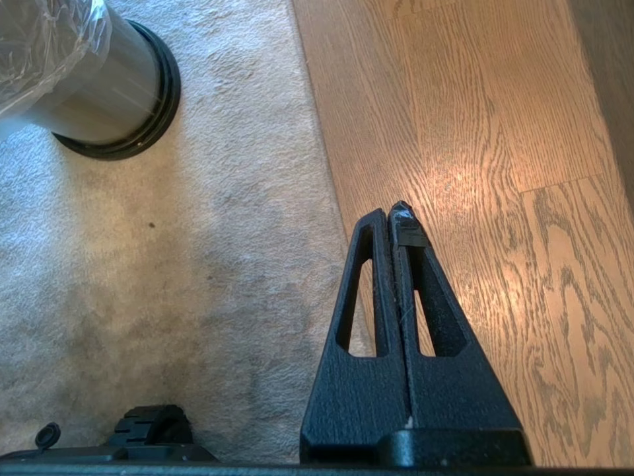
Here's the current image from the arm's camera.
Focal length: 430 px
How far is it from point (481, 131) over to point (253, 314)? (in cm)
44.6 cm
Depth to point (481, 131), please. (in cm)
62.6 cm
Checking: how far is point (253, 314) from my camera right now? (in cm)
65.8 cm
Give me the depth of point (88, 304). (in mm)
696 mm
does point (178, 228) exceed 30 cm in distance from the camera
Yes
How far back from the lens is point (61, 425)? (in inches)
26.7 in
